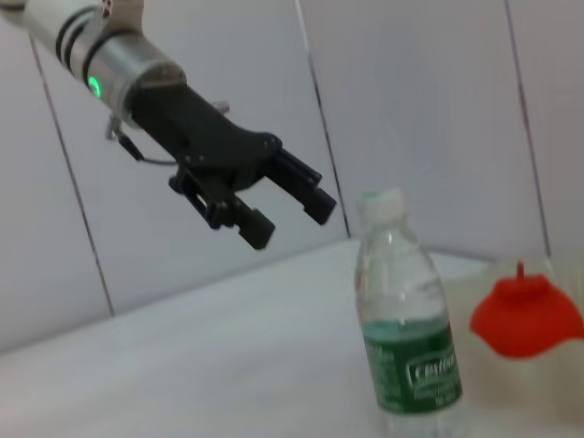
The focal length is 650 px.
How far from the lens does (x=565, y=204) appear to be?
701 millimetres

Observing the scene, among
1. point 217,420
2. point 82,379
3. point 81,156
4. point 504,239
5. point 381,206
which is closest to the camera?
point 381,206

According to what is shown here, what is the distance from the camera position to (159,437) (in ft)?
1.774

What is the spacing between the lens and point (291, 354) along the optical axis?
25.73 inches

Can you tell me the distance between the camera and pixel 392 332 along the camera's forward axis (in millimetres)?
425

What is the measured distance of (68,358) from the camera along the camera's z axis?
791 mm

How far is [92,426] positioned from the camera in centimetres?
58.8

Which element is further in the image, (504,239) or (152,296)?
(152,296)

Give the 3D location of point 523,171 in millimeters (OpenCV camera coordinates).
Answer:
(258, -54, 735)

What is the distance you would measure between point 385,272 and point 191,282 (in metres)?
0.608

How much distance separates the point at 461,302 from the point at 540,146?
0.226 metres

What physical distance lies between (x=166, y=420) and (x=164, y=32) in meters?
0.573

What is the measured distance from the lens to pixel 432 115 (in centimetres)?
83.3

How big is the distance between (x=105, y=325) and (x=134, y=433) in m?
0.358

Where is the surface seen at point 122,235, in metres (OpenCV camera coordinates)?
(-0.245, 0.024, 0.940)

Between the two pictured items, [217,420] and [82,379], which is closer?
[217,420]

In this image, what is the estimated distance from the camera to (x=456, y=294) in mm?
590

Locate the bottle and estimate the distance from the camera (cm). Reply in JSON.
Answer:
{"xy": [407, 345], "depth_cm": 42.4}
